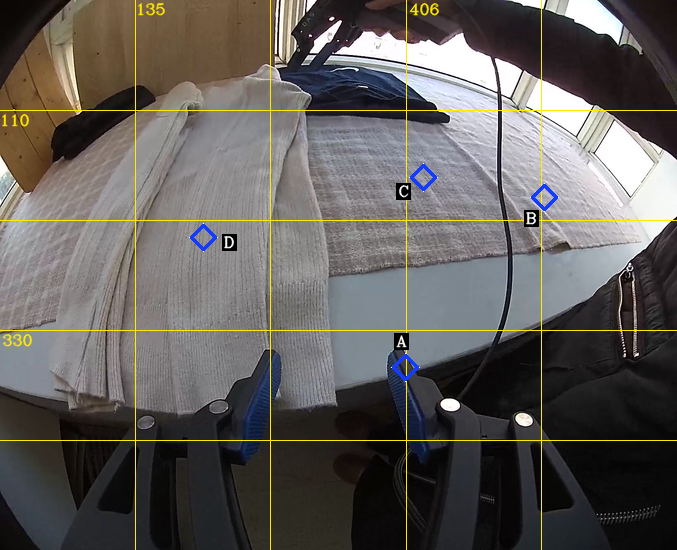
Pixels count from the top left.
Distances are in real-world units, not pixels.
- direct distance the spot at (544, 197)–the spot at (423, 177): 241 millimeters
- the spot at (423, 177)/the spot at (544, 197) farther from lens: the spot at (544, 197)
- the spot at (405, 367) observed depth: 98 millimeters
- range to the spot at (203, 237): 179 millimeters
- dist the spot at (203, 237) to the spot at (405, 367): 167 millimeters
